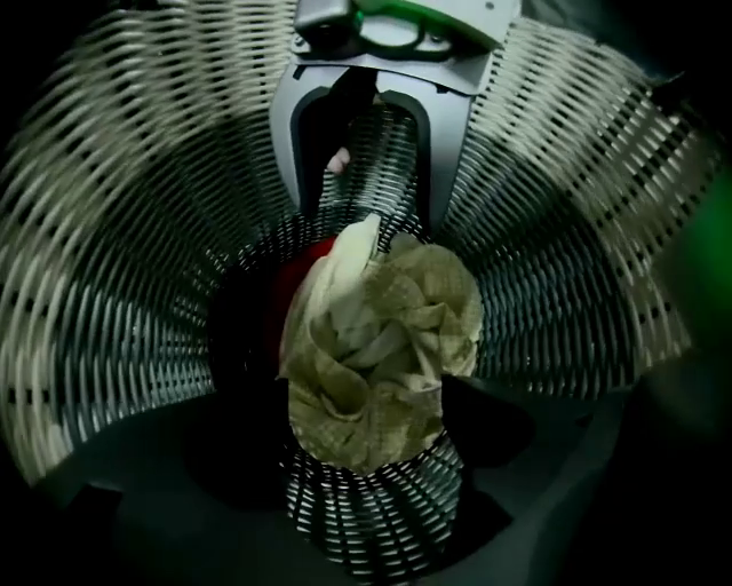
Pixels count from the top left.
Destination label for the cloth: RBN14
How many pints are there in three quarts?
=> Six pints
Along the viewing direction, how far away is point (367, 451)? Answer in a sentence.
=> Measured from the camera, point (367, 451) is 123 mm away.
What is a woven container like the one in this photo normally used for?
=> It is normally used for holding or storing things such as laundry.
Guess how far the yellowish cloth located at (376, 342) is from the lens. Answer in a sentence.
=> Looking through the camera, the yellowish cloth located at (376, 342) is about 163 mm away.
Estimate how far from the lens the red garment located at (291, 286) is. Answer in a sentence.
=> From the lens, the red garment located at (291, 286) is about 244 mm away.
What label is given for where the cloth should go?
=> The cloth should go to the place labelled RBN14.
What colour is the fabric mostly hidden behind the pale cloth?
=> Red
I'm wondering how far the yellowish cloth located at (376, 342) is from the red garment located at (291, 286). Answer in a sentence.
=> distance from the red garment located at (291, 286) to the yellowish cloth located at (376, 342) is roughly 158 mm
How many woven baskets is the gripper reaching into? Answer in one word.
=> One
